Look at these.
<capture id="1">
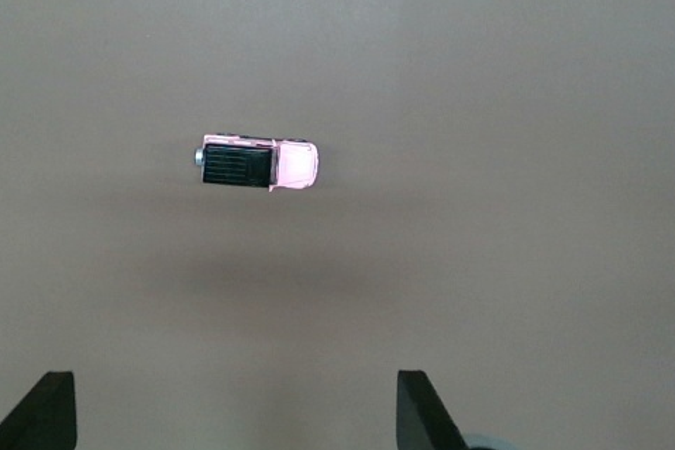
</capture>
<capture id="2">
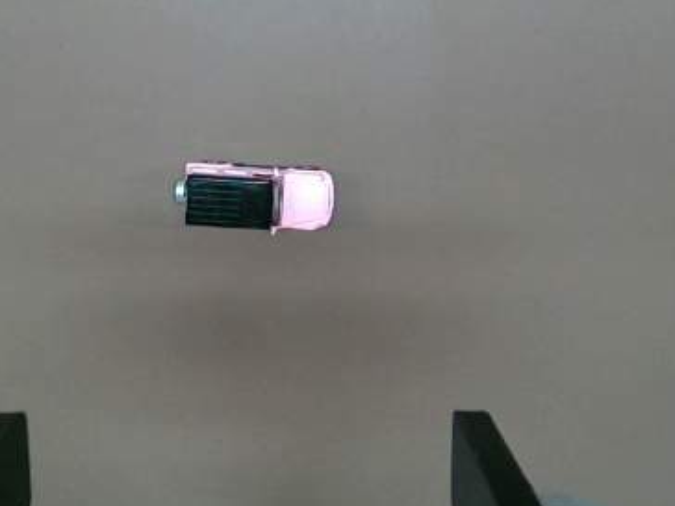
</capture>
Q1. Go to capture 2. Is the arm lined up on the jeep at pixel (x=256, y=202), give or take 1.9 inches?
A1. yes

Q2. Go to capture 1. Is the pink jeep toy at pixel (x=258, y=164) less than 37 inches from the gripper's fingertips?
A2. yes

